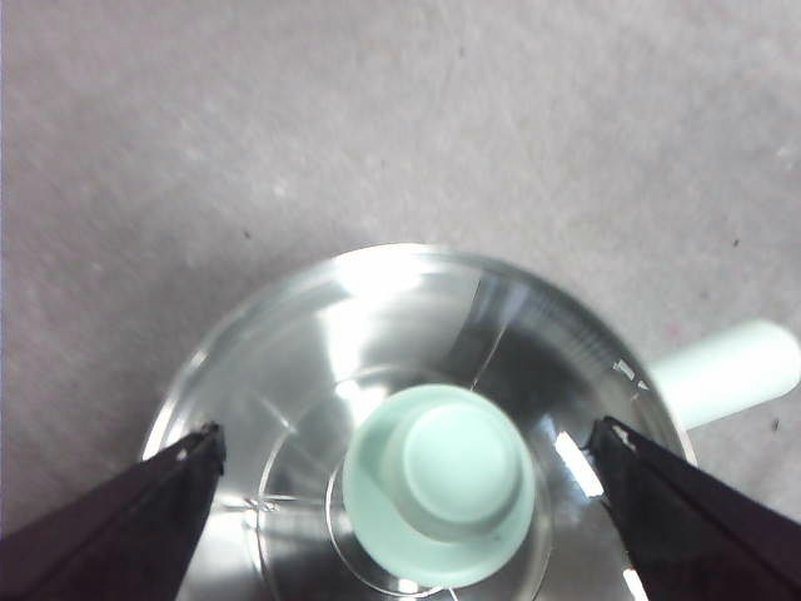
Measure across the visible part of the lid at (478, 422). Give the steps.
True size: about 15.2 cm
Opposite edges: (155, 421), (672, 424)
Size in pixels = sqrt((672 - 155)^2 + (424 - 421)^2) = 517 px
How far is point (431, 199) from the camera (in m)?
0.380
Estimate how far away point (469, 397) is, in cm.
13.5
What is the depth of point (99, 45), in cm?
40.6
